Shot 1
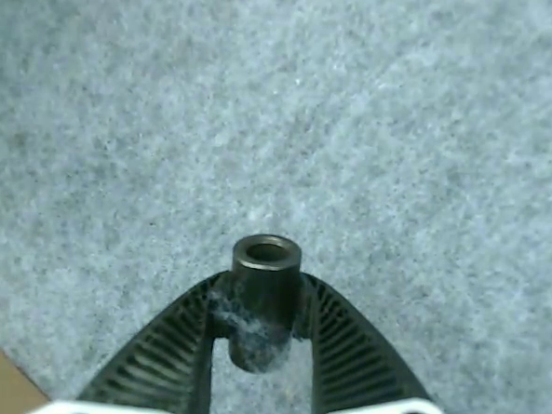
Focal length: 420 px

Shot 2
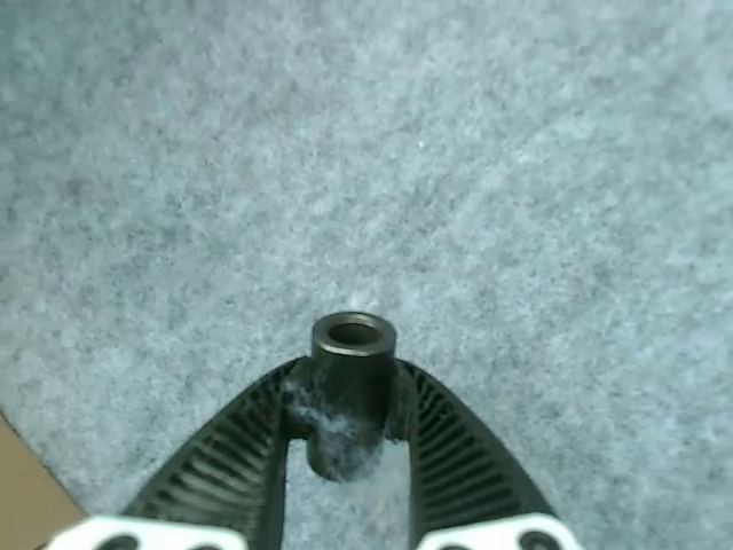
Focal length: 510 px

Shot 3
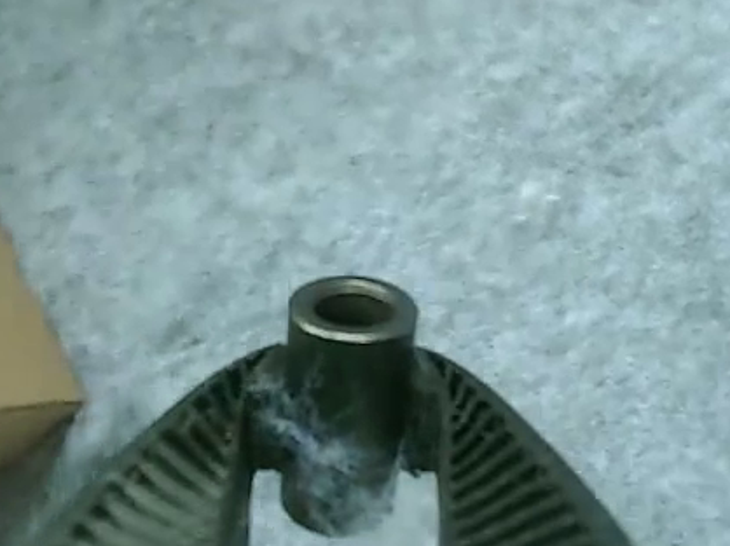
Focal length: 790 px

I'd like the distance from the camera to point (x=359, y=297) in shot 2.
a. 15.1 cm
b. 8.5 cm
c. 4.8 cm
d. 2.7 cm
a
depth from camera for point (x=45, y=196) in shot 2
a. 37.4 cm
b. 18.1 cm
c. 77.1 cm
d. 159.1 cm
b
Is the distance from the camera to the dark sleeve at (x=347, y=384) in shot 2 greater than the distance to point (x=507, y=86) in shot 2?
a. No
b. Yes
a
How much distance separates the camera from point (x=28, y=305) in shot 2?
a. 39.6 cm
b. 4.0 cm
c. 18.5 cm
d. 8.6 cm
c
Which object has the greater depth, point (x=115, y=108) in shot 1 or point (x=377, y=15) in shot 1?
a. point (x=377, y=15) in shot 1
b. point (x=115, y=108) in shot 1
b
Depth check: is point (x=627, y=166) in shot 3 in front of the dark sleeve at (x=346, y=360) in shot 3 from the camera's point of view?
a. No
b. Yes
a
